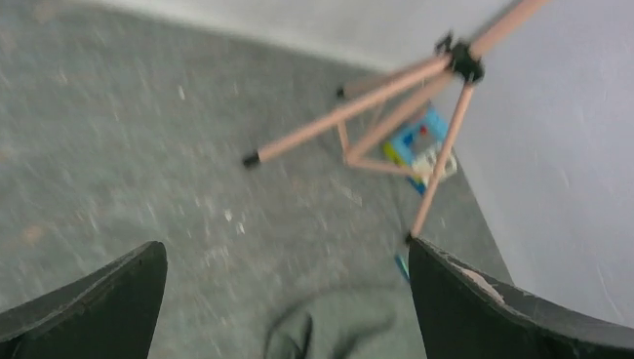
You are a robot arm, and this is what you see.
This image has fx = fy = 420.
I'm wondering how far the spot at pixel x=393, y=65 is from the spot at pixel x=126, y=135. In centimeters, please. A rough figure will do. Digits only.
67
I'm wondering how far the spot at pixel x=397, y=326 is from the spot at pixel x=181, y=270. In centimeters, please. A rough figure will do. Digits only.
34
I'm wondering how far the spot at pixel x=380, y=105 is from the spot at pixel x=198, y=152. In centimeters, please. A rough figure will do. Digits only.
44
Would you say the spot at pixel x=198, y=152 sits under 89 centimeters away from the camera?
yes
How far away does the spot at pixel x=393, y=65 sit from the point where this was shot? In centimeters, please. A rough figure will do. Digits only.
101
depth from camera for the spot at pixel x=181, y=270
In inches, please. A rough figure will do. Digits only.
19
